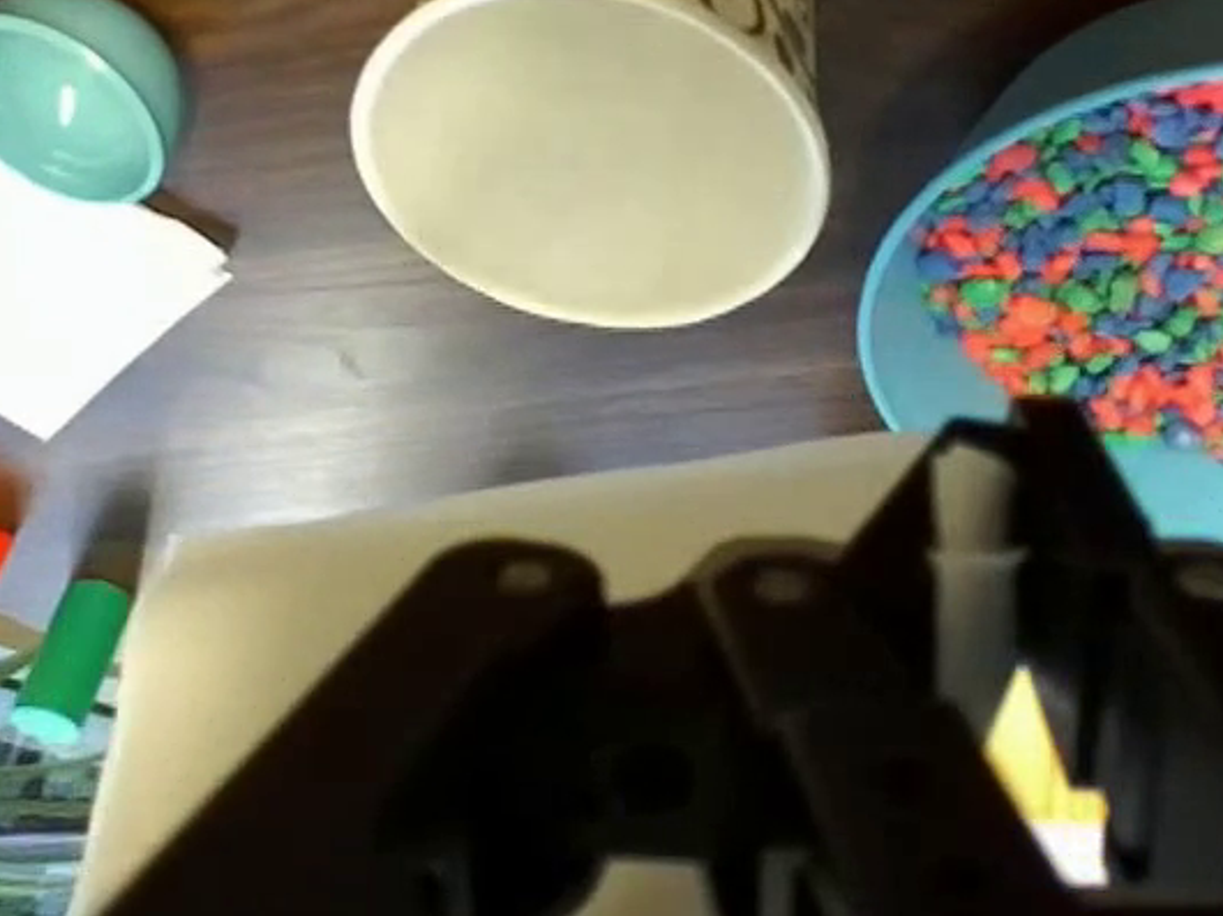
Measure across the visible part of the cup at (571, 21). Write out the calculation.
Actual size ≈ 7.9 cm
Edges: (389, 34), (815, 6)
Apparent size = √((815 − 389)² + (34 − 6)²) = 427 px
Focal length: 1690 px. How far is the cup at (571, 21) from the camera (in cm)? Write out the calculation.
Depth = focal length × actual size ÷ apparent size = 1690 × 7.9 ÷ 427 = 31.3 cm
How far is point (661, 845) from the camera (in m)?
0.118
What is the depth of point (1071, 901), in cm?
8.6
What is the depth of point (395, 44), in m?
0.295
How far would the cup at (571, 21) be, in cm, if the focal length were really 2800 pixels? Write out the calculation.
Depth = focal length × actual size ÷ apparent size = 2800 × 7.9 ÷ 427 = 51.8 cm
